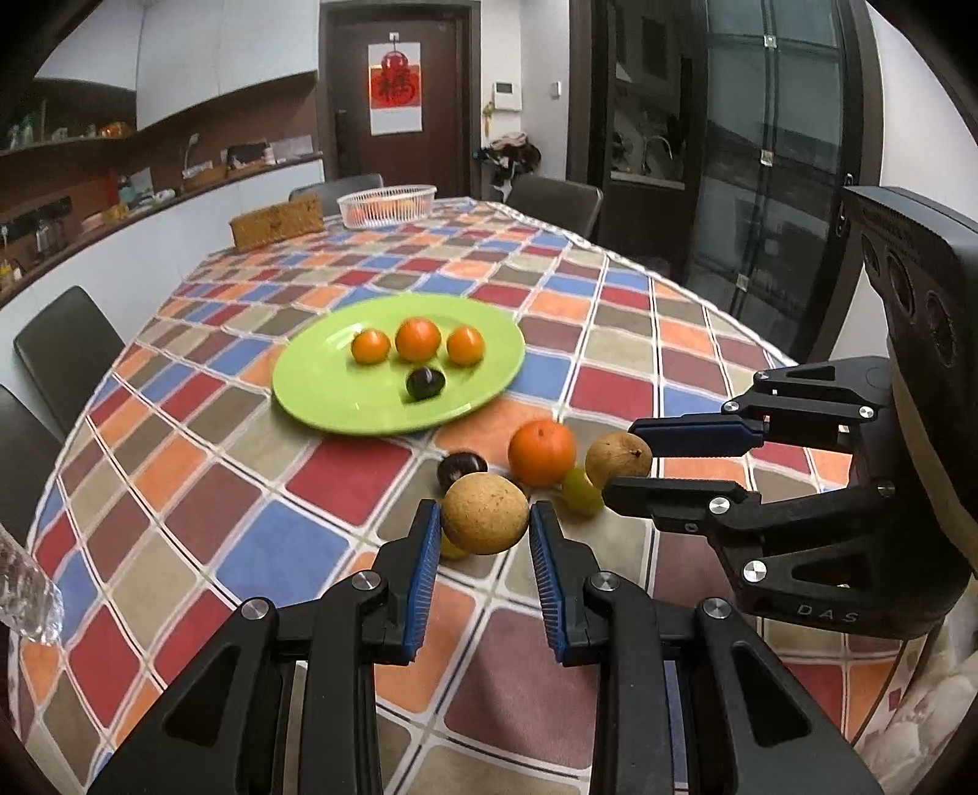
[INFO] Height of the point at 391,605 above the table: 0.097 m
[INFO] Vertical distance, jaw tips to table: 0.065 m
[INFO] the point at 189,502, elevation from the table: 0.000 m
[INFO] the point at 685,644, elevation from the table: 0.099 m
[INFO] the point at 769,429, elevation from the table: 0.093 m
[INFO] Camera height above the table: 0.177 m
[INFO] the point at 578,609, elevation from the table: 0.096 m
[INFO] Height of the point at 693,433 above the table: 0.082 m
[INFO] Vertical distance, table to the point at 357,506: 0.000 m
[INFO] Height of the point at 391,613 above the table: 0.097 m
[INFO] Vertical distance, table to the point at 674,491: 0.081 m
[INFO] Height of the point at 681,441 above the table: 0.077 m
